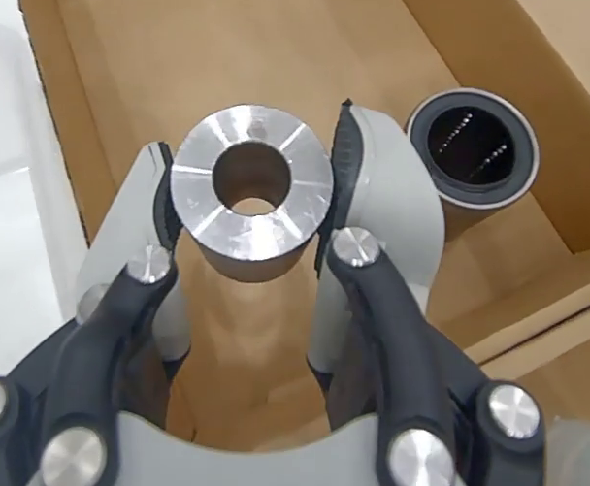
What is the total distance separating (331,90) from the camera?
10.12 inches

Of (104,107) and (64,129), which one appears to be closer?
(64,129)

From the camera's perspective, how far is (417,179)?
0.333 feet

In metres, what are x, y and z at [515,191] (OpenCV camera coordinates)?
(0.083, -0.019, 0.177)

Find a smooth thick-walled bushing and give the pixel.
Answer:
(252,184)

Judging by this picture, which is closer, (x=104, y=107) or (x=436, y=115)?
(x=436, y=115)

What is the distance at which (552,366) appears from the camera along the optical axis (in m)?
0.23

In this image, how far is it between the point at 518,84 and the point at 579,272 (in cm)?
9.1

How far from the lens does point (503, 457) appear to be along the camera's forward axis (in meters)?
0.07

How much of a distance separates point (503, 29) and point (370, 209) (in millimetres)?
170

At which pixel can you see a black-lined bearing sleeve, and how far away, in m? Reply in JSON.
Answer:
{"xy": [472, 149], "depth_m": 0.201}

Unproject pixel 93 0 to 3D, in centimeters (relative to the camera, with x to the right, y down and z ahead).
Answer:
(-13.0, -15.2, 26.3)

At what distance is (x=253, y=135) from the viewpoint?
10.9cm

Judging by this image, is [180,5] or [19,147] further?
[180,5]

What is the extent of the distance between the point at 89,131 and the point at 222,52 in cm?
9.0

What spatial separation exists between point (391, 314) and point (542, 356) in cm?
11.5

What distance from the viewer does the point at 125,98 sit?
0.25m

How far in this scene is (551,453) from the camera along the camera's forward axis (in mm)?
203

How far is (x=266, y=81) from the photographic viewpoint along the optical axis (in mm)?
257
